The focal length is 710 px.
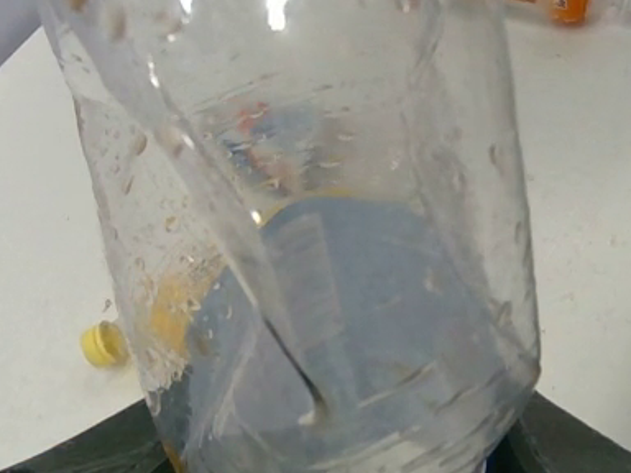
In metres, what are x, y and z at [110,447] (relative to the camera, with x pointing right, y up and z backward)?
(-0.025, -0.026, -0.088)

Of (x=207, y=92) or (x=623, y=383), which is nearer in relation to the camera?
(x=207, y=92)

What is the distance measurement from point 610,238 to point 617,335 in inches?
3.03

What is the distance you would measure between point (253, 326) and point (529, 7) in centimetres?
59.9

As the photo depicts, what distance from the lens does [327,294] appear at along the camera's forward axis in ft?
0.264

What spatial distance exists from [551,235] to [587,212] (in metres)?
0.034

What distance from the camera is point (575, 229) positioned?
0.517m

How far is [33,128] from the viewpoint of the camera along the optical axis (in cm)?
68.9

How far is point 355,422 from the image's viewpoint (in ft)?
0.262

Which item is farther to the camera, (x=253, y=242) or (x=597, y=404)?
(x=597, y=404)

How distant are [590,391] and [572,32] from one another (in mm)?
326

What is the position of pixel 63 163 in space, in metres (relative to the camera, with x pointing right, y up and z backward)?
(-0.222, 0.064, -0.660)

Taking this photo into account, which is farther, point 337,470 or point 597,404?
point 597,404

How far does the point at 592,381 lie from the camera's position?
0.459 meters

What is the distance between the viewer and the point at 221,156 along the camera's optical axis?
8.3 centimetres

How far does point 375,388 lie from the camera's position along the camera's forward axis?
80 mm

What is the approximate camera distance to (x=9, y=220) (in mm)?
639

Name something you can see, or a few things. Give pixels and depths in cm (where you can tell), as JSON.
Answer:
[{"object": "yellow cap", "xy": [101, 342], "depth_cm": 52.0}, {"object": "clear bottle", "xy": [306, 194]}]
